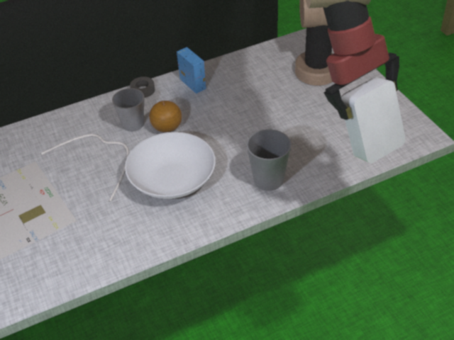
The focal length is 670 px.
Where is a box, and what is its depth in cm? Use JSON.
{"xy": [191, 70], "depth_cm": 156.5}
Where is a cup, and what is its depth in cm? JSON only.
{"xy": [268, 148], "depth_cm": 138.2}
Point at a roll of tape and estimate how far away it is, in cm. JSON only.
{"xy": [144, 83], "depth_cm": 162.8}
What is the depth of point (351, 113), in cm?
106.2
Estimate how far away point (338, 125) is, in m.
1.509
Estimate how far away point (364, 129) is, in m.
1.073
